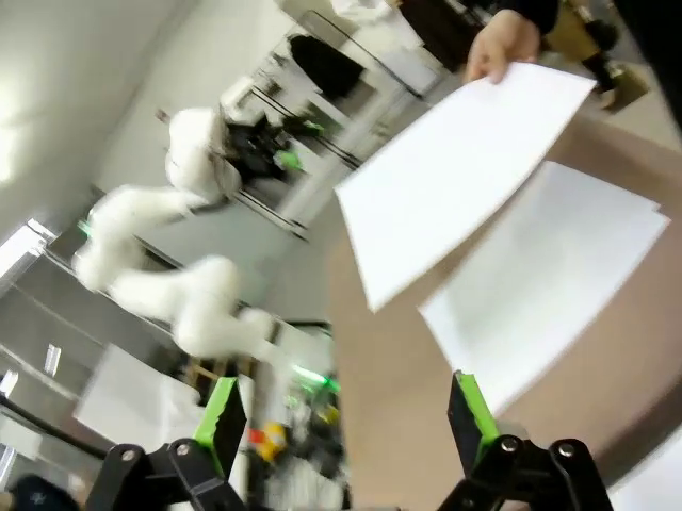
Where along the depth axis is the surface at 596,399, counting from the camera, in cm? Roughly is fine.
28 centimetres
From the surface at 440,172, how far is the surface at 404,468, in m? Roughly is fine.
0.35 metres
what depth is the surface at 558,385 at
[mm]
317 millimetres
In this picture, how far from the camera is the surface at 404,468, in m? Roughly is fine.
0.42 metres
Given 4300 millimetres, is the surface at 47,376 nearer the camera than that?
Yes
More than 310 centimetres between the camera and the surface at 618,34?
No
